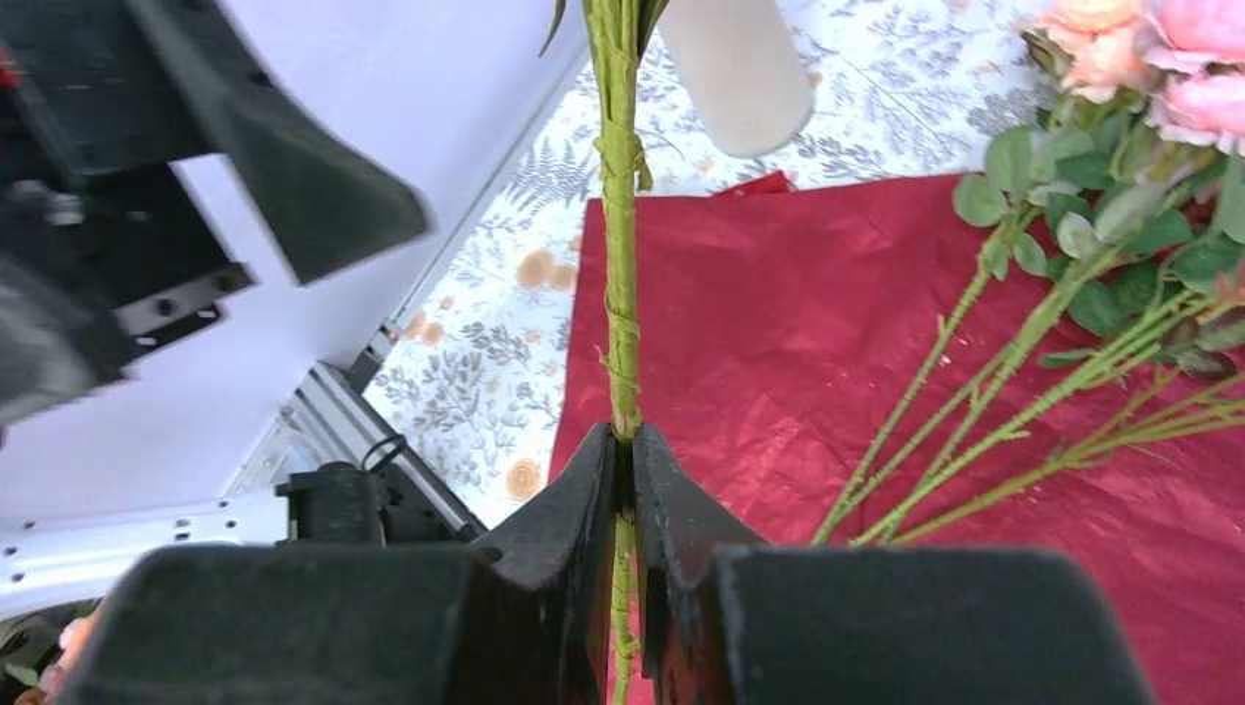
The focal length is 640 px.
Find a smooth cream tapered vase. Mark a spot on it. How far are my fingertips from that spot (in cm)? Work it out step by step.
Where the fingertips would meet: pixel (625, 438), depth ~ 14.9 cm
Smooth cream tapered vase: pixel (745, 81), depth ~ 49.7 cm
Ahead = object depth - fingertip depth = 49.7 - 14.9 = 34.8 cm
Right of the fingertips ~ 9.2 cm
Down from the fingertips ~ -23.7 cm
Distance = sqrt(ahead**2 + right**2 + down**2) = sqrt(34.8**2 + 9.2**2 + (-23.7)**2) = 43.1 cm
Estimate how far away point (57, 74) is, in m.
0.178
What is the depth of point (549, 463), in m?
0.563
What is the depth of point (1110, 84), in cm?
40.8
